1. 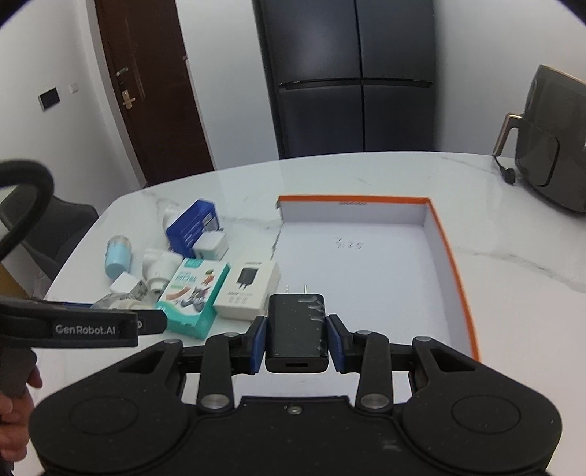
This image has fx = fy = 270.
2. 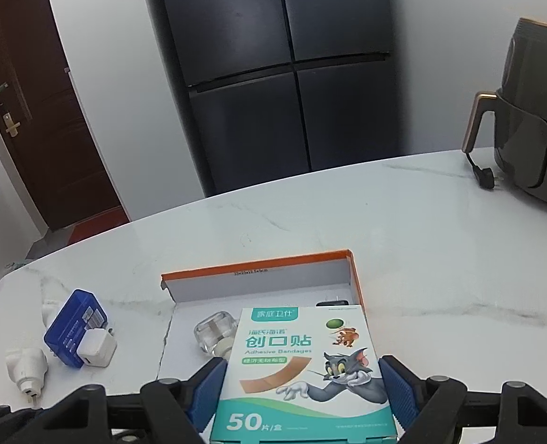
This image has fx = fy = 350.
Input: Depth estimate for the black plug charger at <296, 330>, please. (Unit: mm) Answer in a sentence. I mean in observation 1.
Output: Measured from the camera, the black plug charger at <296, 330> is 131 mm away.
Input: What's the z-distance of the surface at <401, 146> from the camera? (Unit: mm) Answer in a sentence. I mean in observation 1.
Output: The distance between the lens and the surface at <401, 146> is 1320 mm.
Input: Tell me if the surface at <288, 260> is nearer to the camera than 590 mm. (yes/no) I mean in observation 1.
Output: Yes.
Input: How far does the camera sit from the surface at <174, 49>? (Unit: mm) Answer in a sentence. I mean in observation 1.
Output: The picture puts the surface at <174, 49> at a depth of 1525 mm.
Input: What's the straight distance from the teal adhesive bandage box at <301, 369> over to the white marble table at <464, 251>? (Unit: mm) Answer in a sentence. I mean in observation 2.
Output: The distance from the teal adhesive bandage box at <301, 369> to the white marble table at <464, 251> is 372 mm.
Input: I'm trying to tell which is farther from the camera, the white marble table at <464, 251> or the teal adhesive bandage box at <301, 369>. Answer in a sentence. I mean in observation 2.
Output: Between the teal adhesive bandage box at <301, 369> and the white marble table at <464, 251>, the one that lies farther from the camera is the white marble table.
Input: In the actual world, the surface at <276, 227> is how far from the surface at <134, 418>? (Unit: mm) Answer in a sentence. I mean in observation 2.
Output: Taking depth into account, the surface at <276, 227> and the surface at <134, 418> are 453 mm apart.
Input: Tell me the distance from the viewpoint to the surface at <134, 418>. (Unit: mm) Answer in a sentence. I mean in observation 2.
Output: The surface at <134, 418> appears at a camera distance of 80 mm.
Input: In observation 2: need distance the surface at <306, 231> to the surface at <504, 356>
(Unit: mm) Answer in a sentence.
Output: The surface at <306, 231> and the surface at <504, 356> are 316 mm apart.
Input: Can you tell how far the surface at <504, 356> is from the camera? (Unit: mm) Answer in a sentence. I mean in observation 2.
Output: The surface at <504, 356> lies at roughly 279 mm from the camera.
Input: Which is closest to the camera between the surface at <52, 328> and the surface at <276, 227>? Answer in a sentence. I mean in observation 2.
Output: Between the surface at <276, 227> and the surface at <52, 328>, the nearer to the camera turns out to be the surface at <52, 328>.
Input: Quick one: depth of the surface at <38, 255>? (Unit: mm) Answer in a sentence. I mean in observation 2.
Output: The surface at <38, 255> is at a depth of 2080 mm.
